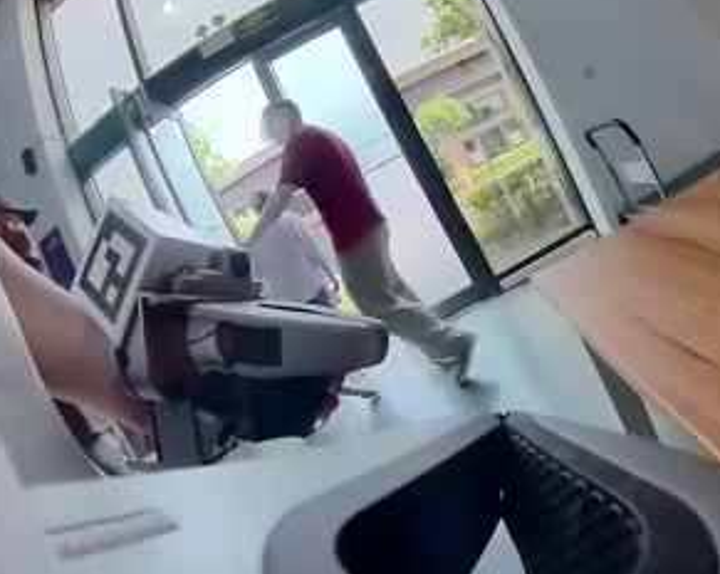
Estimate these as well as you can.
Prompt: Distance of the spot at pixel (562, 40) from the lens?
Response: Roughly 1.923 m.

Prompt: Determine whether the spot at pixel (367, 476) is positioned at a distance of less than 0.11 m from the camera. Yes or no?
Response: yes

